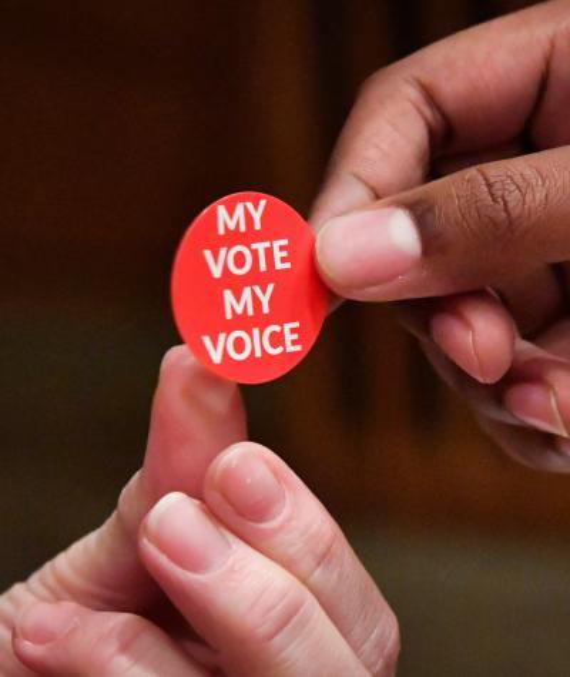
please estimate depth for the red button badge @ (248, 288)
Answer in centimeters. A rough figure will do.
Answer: Approx. 22 cm
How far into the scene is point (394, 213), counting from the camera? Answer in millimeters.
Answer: Approx. 229 mm
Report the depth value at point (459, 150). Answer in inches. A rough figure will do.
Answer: Approx. 11 in
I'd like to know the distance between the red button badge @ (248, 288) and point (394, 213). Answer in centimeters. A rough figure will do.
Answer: Approx. 3 cm
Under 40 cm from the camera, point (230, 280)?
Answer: Yep
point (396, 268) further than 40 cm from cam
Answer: Nope
